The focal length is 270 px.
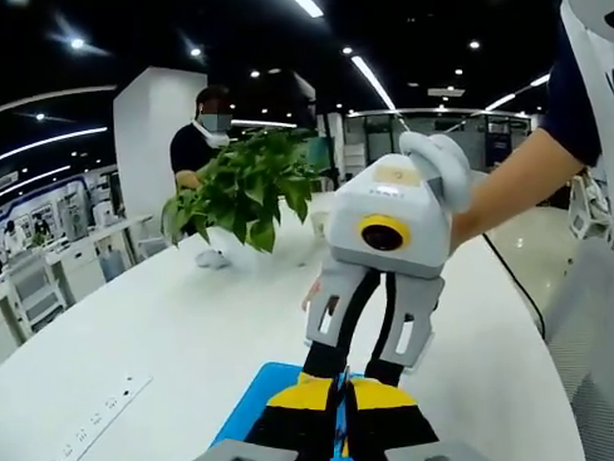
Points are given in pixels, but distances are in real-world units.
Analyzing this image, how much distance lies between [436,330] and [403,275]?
0.795 feet

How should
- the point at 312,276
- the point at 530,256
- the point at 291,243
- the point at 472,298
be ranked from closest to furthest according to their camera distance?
the point at 472,298, the point at 312,276, the point at 291,243, the point at 530,256

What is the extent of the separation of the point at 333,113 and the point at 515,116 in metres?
4.250

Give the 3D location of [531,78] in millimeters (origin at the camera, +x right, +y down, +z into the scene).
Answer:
(3858, -2973, 2872)

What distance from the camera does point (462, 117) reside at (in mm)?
4765

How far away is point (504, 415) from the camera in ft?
0.553

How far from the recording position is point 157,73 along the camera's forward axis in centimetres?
248.7

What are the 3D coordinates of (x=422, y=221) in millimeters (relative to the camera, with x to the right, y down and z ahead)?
(56, -5, 122)

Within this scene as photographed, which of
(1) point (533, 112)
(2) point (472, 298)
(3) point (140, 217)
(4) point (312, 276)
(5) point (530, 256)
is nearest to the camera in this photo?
(2) point (472, 298)

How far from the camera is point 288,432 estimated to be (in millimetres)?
60

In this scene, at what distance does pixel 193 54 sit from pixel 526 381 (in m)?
3.792

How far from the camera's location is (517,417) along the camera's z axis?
0.157 metres

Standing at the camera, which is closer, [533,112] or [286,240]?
[286,240]

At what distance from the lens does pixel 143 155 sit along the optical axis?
2744 mm

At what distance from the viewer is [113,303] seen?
589 millimetres

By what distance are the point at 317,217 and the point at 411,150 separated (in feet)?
2.196

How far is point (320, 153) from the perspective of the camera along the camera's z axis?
5.858ft

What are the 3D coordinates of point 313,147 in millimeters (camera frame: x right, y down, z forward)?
(33, -569, 1759)

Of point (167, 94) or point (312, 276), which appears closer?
point (312, 276)

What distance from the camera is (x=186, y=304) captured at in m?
0.537

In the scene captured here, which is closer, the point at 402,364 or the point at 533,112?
the point at 402,364

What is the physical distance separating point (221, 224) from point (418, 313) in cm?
47.1

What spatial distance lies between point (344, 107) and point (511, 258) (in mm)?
4692
